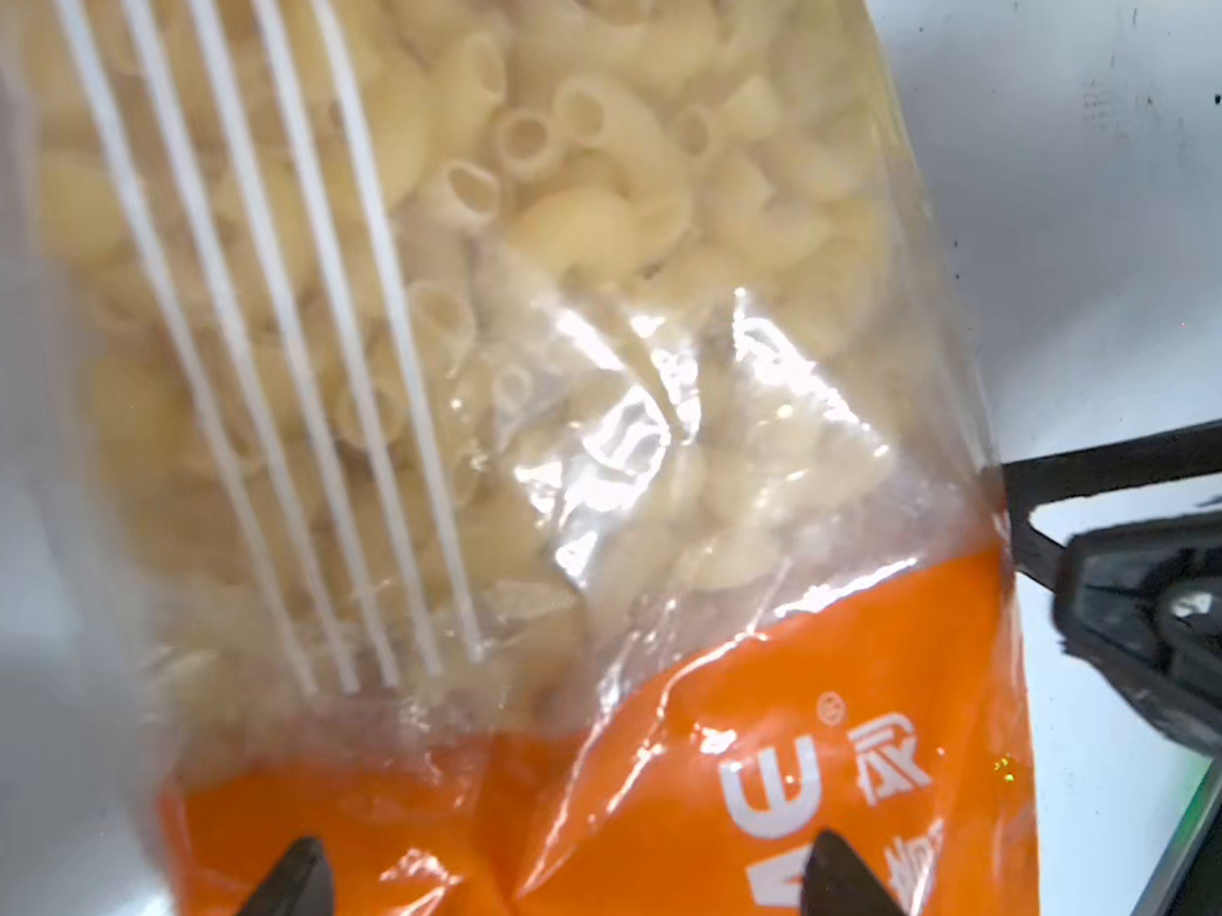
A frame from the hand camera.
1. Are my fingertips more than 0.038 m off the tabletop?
Yes.
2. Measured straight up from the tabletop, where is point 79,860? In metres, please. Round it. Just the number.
0.00
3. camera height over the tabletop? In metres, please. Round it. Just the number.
0.13
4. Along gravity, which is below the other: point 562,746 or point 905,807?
point 562,746
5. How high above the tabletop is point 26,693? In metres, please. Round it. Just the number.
0.00
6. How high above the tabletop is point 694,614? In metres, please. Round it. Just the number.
0.04
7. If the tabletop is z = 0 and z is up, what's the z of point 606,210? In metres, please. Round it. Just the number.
0.04
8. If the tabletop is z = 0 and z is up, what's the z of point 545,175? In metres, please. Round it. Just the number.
0.04
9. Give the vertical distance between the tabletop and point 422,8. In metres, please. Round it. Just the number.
0.04
